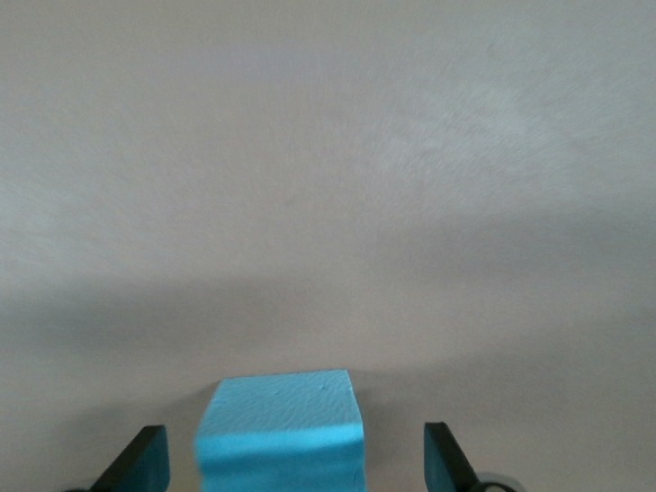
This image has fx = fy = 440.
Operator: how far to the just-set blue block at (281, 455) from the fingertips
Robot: 14 mm.
